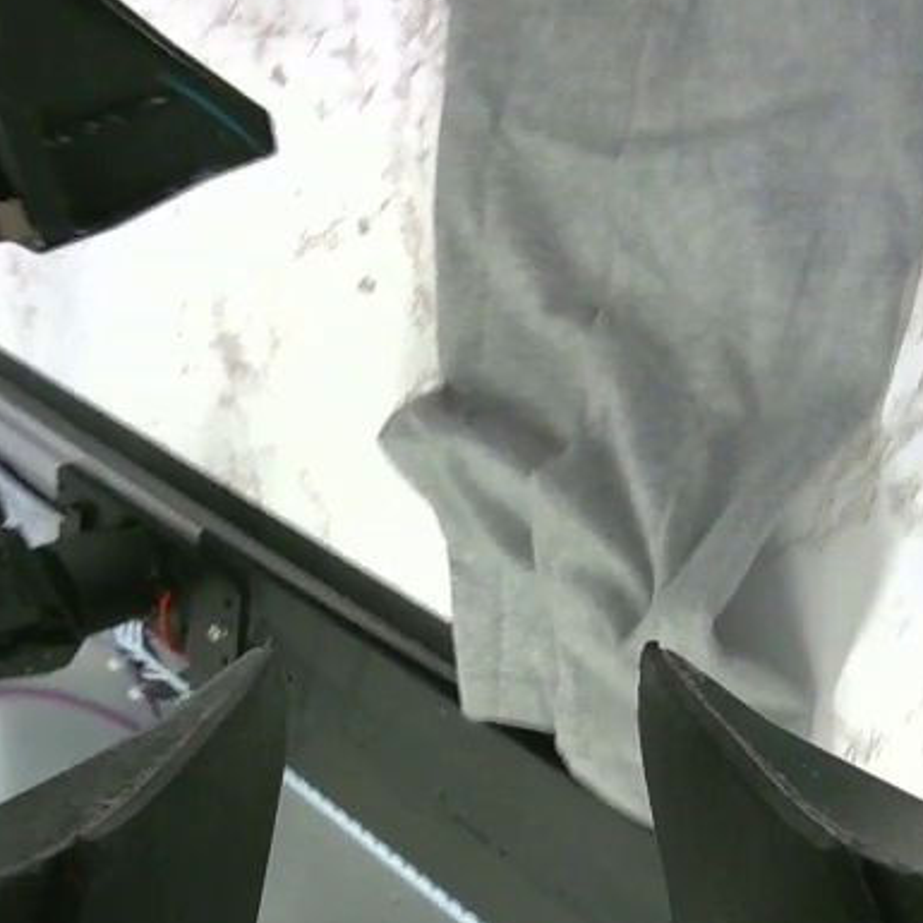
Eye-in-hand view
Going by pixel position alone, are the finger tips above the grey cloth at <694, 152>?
No.
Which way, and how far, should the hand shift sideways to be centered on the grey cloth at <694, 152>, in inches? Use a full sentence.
To line the gripper up with the grey cloth at <694, 152>, it needs to move 3.1 inches to the right.
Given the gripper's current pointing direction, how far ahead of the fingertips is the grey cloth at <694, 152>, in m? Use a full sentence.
Looking down the gripper's axis, the fingertips are behind the grey cloth at <694, 152> by 0.221 metres.
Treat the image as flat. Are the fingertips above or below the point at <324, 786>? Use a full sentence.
In the image, the fingertips are above the point at <324, 786>.
